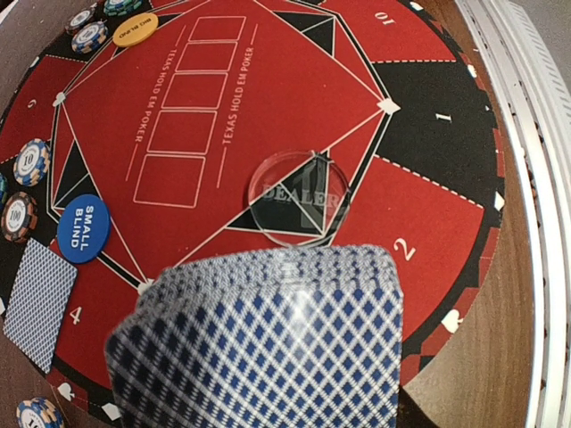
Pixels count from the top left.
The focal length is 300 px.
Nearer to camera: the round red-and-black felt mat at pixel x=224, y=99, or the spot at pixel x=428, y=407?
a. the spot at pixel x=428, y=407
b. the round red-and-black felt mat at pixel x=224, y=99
a. the spot at pixel x=428, y=407
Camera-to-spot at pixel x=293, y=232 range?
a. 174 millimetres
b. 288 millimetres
a. 174 millimetres
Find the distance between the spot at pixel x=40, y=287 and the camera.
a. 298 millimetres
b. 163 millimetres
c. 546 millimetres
b. 163 millimetres
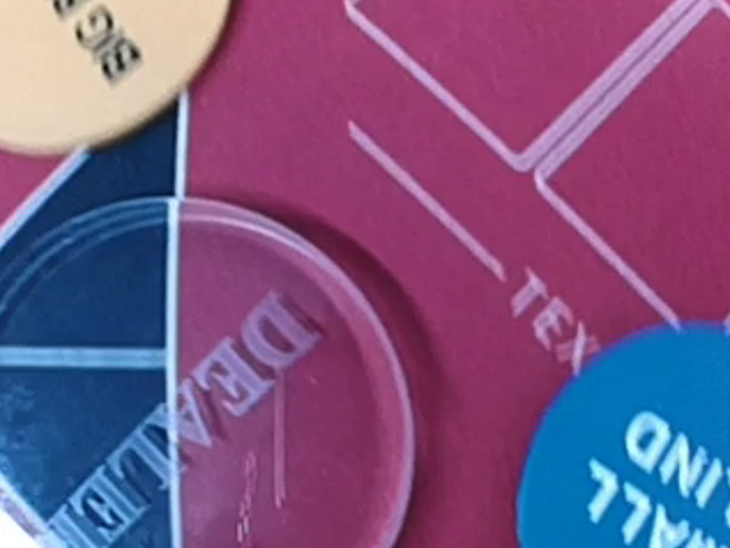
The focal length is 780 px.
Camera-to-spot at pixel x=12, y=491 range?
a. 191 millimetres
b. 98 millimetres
b. 98 millimetres
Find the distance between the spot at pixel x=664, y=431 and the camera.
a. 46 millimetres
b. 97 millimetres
b. 97 millimetres
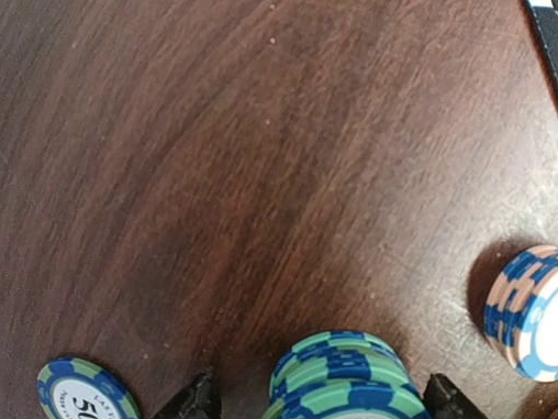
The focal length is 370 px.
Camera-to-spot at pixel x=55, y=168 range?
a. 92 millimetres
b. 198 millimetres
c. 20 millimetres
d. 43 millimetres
a. 92 millimetres
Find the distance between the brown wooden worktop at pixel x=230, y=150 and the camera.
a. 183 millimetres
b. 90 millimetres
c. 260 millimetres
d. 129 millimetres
b. 90 millimetres
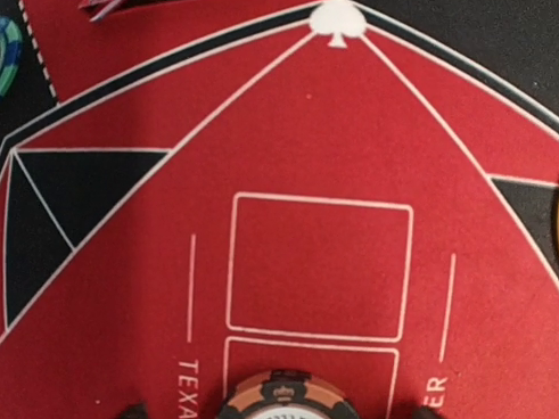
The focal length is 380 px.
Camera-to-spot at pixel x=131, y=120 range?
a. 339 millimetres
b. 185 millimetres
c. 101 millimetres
c. 101 millimetres
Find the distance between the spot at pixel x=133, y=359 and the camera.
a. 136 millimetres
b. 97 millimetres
b. 97 millimetres
